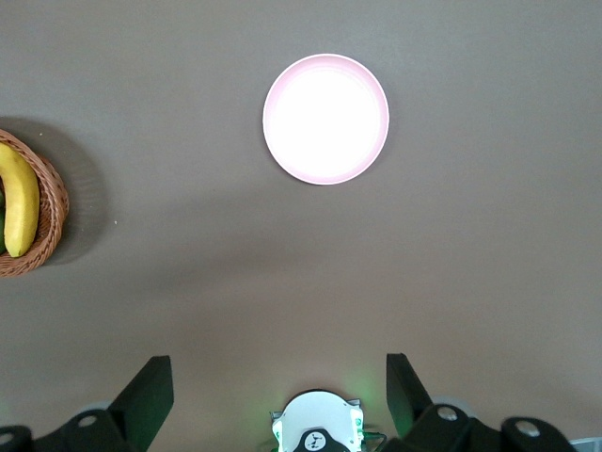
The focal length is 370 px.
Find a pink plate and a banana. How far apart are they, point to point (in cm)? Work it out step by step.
Pink plate: at (324, 119), depth ≈ 57.7 cm
Banana: at (19, 199), depth ≈ 55.8 cm
Offset in the image plane ≈ 49.1 cm
Depth offset = 57.7 − 55.8 = 1.9 cm
Total distance = √(offset in the image plane² + depth offset²) = √(49.1² + 1.9²) = 49.1 cm
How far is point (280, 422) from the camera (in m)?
0.730
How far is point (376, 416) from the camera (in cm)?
75.6
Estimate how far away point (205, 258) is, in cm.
65.0
